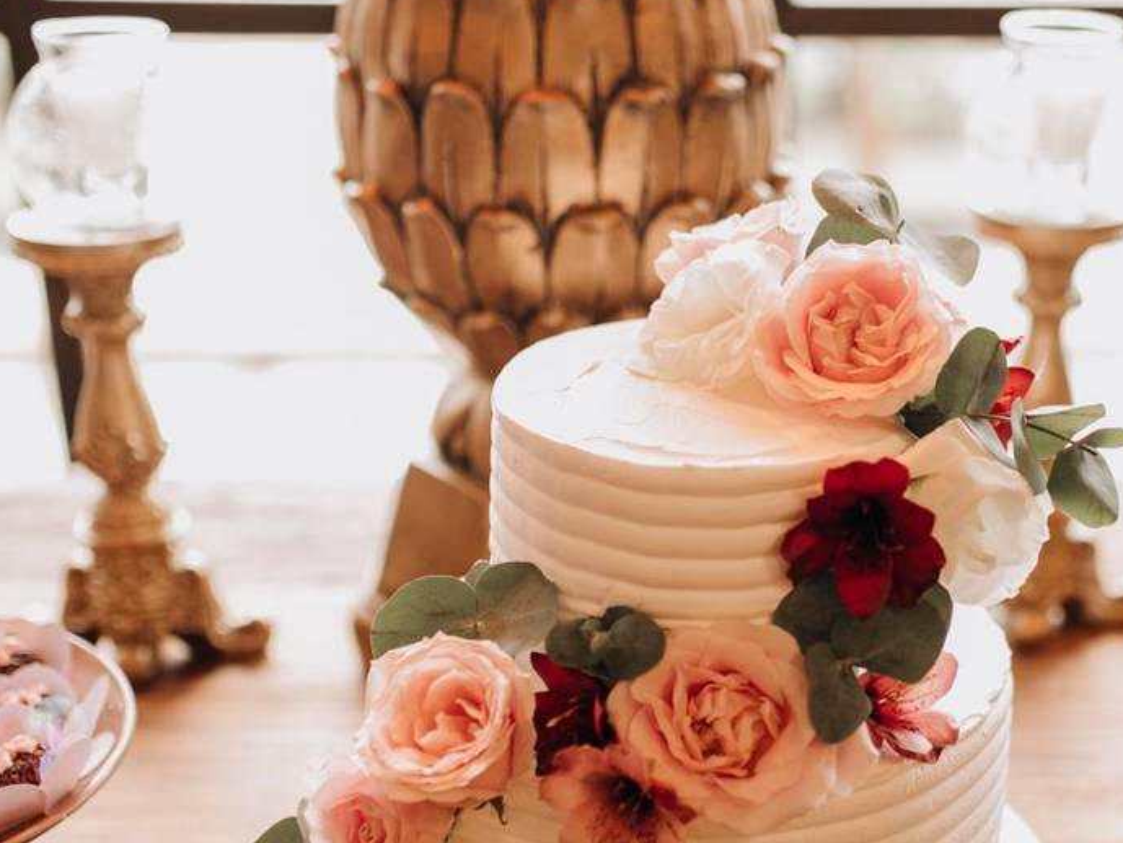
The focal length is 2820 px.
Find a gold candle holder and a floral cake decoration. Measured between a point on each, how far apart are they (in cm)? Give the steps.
Gold candle holder: pixel (127, 454), depth ≈ 143.1 cm
Floral cake decoration: pixel (687, 685), depth ≈ 96.1 cm
Offset across the image ≈ 30.8 cm
Depth offset = 143.1 - 96.1 = 47.0 cm
Total distance = sqrt(offset across the image^2 + depth offset^2) = sqrt(30.8^2 + 47.0^2) = 56.2 cm
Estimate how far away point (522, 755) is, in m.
0.98
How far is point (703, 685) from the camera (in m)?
0.96
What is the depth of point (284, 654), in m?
1.48
